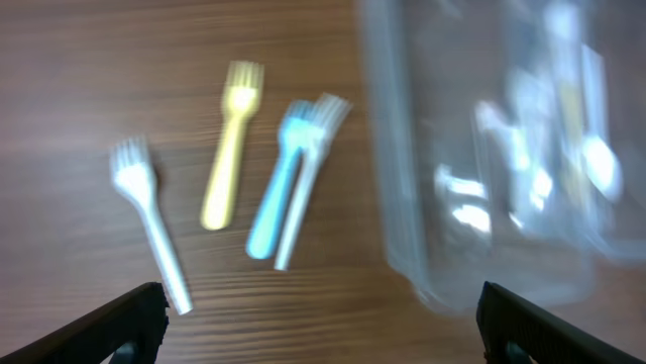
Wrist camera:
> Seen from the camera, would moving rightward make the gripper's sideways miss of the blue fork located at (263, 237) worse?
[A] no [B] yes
B
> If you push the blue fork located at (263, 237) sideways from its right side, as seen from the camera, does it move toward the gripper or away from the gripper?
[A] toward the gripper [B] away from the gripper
B
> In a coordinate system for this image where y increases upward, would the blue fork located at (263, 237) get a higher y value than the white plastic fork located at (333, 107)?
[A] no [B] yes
A
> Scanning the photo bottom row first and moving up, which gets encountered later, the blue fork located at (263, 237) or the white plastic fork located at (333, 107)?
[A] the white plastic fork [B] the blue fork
A
